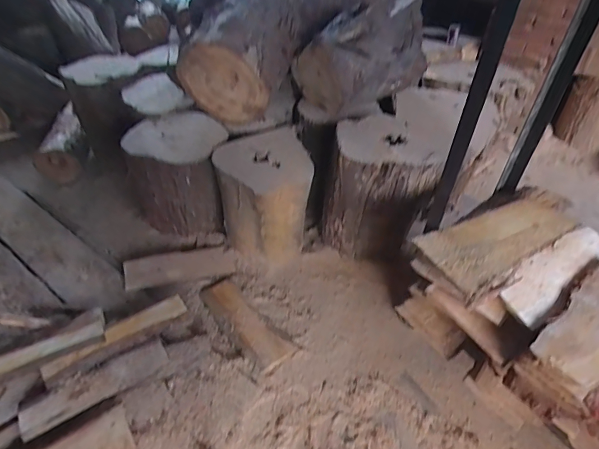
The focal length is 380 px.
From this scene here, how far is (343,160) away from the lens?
1452 millimetres

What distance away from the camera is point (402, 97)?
2020 millimetres

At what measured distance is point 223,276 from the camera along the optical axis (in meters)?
1.712

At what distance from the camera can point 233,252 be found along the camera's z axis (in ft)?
5.973

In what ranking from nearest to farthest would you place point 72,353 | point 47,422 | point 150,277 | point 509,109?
point 47,422 < point 72,353 < point 150,277 < point 509,109

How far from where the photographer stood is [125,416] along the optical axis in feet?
3.985

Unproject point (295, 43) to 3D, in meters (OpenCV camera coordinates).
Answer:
(-0.020, -0.825, 1.763)

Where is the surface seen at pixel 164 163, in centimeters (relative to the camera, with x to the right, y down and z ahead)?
(-55.2, -25.1, 156.5)

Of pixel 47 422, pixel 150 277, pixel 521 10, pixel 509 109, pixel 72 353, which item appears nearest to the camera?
pixel 47 422

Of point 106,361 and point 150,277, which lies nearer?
point 106,361

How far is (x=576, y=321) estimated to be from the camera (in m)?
1.025

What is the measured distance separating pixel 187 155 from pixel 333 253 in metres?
0.797

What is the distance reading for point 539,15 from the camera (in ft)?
7.449

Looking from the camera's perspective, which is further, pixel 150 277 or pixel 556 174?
pixel 556 174

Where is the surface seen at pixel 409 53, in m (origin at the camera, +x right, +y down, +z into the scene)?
(0.510, -0.799, 1.809)

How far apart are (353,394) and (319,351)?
0.638ft

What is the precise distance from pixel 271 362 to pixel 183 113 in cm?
116.1

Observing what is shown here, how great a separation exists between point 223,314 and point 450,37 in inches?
85.39

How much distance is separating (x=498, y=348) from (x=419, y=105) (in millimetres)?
1297

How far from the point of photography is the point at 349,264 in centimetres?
177.6

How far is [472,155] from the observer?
1745 millimetres

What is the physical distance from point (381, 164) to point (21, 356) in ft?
4.691

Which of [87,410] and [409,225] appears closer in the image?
[87,410]
